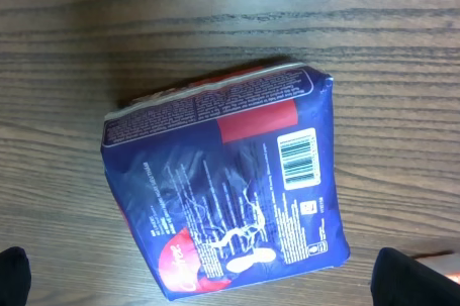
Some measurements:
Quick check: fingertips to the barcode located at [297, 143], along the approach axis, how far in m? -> approximately 0.074 m
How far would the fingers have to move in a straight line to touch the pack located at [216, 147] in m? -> approximately 0.074 m
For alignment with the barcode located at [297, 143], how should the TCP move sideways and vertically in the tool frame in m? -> right 0.051 m / up 0.005 m
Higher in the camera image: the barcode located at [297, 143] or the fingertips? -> the barcode located at [297, 143]
